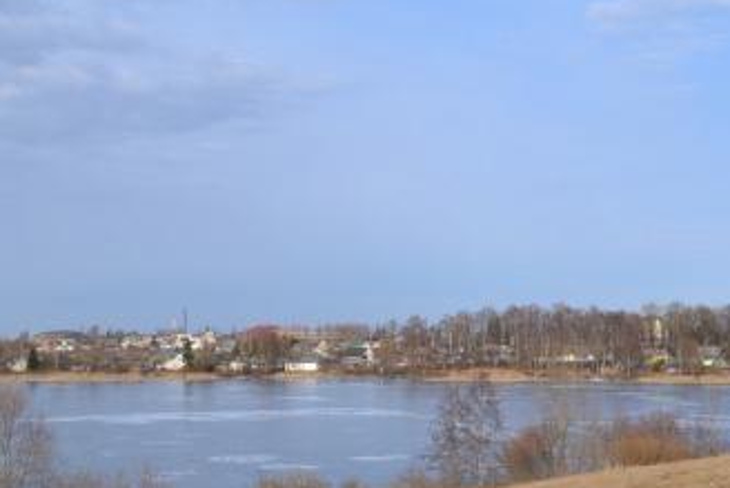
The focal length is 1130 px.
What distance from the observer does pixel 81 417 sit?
2563 inches

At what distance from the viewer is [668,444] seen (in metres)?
38.8

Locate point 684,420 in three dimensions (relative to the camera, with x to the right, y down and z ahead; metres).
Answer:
(14.83, 8.17, 51.11)

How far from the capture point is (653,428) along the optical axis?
138ft

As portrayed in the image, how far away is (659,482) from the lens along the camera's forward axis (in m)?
18.5

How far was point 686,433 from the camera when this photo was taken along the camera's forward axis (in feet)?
143

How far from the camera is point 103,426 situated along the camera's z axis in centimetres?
5828

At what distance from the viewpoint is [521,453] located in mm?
43741

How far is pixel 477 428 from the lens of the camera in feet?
150

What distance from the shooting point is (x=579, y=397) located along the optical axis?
55.4 meters

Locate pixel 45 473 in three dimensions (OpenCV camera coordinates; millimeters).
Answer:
(-10440, 7543, 36911)
